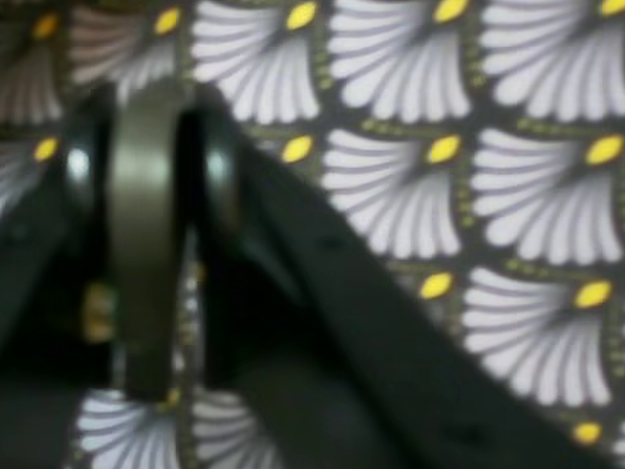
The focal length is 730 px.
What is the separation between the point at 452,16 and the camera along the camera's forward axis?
0.466 feet

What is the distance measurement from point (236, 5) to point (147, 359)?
0.076m

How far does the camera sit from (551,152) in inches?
5.78

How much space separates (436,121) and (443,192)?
14mm

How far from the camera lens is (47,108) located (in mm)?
150

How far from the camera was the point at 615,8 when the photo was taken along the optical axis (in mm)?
141

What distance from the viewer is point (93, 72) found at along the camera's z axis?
5.81 inches

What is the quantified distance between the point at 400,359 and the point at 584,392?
9.7 centimetres

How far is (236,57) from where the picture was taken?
0.472ft

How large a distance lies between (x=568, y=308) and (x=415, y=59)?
56mm

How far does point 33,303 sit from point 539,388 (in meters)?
0.110

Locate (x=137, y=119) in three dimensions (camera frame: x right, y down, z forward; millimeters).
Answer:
(-23, -15, 93)

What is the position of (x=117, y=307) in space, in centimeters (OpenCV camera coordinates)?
(-2.6, 1.0, 9.4)

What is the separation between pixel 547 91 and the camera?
0.144 meters

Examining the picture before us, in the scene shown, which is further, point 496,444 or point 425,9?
point 425,9

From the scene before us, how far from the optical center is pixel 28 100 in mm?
150

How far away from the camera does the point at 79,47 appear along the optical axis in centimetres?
14.7

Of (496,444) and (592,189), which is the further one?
(592,189)

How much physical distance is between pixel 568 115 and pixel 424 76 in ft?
0.088

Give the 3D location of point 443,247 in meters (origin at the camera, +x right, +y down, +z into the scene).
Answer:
(0.025, 0.002, 0.151)
